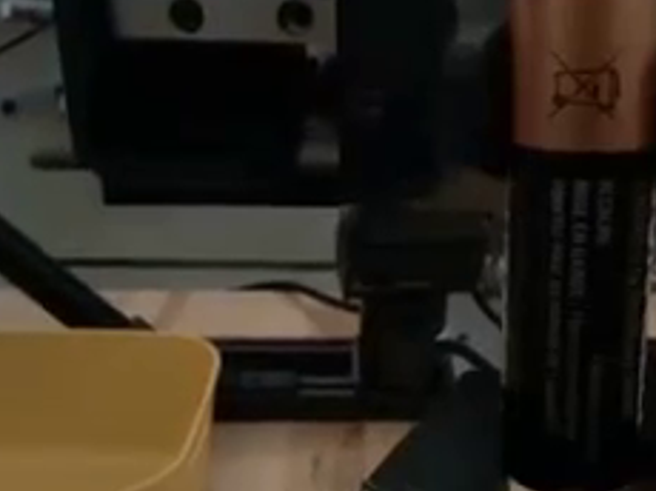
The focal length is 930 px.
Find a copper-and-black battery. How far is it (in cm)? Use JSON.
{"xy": [588, 7], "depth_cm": 7.8}
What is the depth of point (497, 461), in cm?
8.1
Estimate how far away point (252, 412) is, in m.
0.586
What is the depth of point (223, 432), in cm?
57.2
